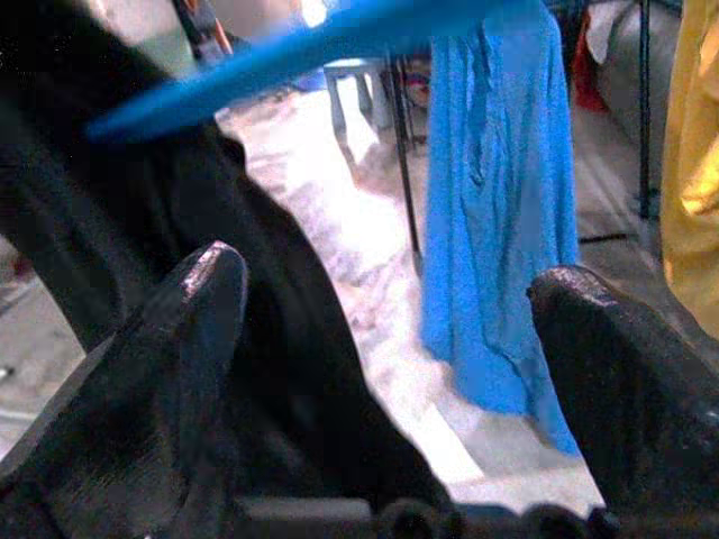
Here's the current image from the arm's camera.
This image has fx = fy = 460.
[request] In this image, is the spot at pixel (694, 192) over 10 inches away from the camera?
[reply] Yes.
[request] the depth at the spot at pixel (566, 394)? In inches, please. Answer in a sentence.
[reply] The spot at pixel (566, 394) sits 3.3 inches from the camera.
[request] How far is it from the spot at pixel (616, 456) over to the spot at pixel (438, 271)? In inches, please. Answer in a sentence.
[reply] As the crow flies, the spot at pixel (616, 456) to the spot at pixel (438, 271) is 27.8 inches.
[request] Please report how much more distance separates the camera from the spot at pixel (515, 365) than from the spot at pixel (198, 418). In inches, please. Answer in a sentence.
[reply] Taking the spot at pixel (198, 418) as the reference, the spot at pixel (515, 365) is farther away by 26.8 inches.
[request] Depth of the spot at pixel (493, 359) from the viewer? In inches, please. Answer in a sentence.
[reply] The spot at pixel (493, 359) is at a depth of 30.2 inches.
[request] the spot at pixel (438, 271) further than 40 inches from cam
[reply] No.
